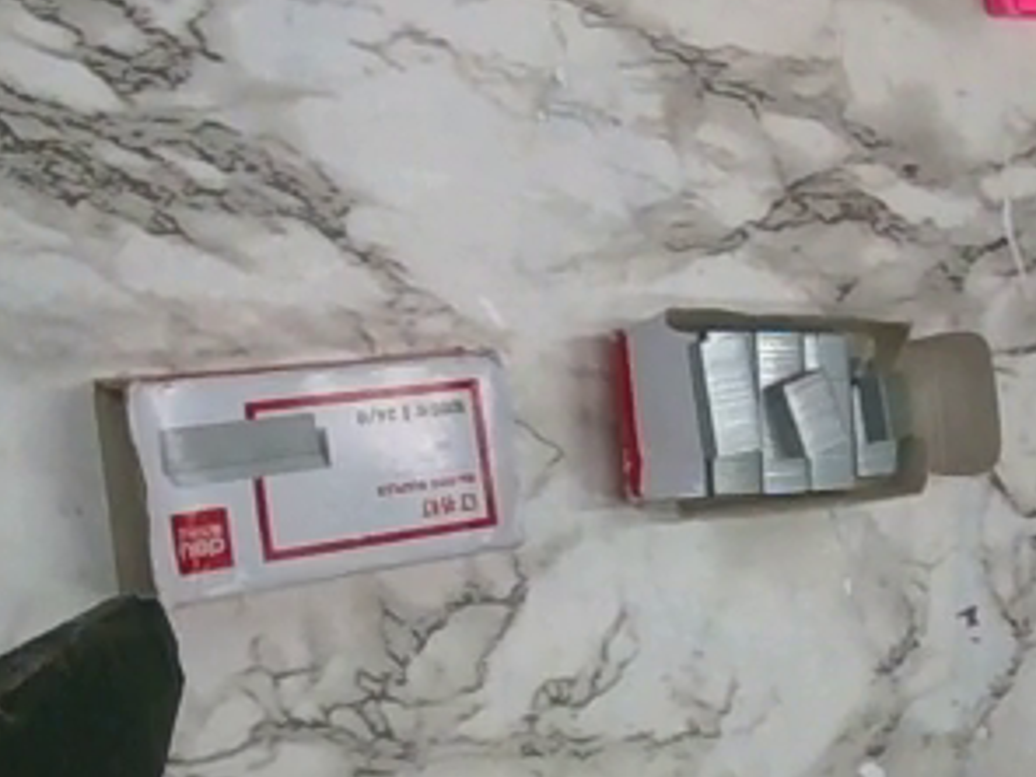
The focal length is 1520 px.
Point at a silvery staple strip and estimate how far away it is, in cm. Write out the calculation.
Position in the image: (218, 453)
Edges: (163, 459), (323, 441)
Apparent size = sqrt((323 - 163)^2 + (459 - 441)^2) = 161 px
Actual size ≈ 2.6 cm
Depth = focal length * actual size / apparent size = 1520 * 2.6 / 161 = 24.5 cm
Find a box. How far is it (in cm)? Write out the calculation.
Position in the image: (323, 470)
Edges: (105, 495), (506, 457)
Apparent size = sqrt((506 - 105)^2 + (495 - 457)^2) = 403 px
Actual size ≈ 6.8 cm
Depth = focal length * actual size / apparent size = 1520 * 6.8 / 403 = 25.6 cm
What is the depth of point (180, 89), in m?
0.26
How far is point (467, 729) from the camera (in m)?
0.29
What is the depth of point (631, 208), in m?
0.32
